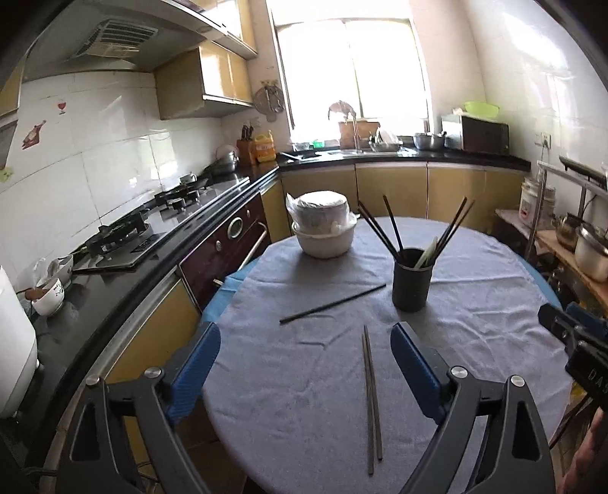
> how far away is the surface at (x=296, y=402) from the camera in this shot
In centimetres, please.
Roughly 30.4 cm
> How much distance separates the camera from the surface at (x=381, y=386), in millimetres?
Roughly 303 mm
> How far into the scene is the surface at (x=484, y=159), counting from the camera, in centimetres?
Roughly 103.2 cm
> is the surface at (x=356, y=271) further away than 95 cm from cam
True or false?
False
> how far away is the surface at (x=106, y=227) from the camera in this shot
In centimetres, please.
Roughly 55.7 cm
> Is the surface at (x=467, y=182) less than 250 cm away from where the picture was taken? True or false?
True
